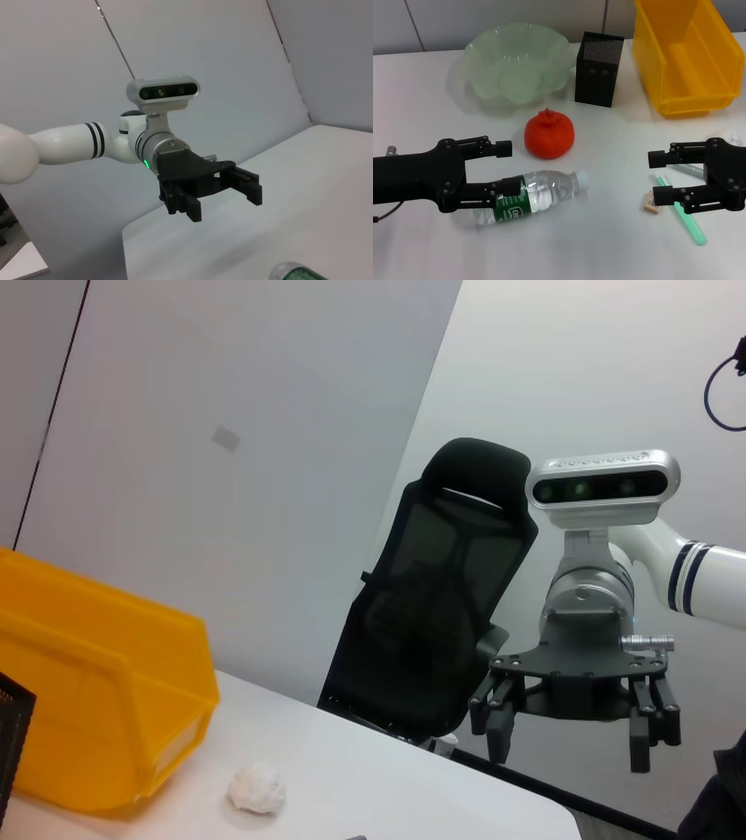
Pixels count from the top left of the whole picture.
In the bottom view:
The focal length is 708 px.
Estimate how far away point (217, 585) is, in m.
0.859
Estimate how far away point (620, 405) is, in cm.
241.8
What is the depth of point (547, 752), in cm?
267.8
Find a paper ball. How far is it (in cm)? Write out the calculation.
Position in the image: (257, 789)
Edge pixels: (231, 781), (286, 796)
Apparent size = √((286 - 231)² + (796 - 781)²) = 57 px
True size ≈ 4.5 cm
Distance = focal length × true size / apparent size = 708 × 4.5 / 57 = 55.9 cm
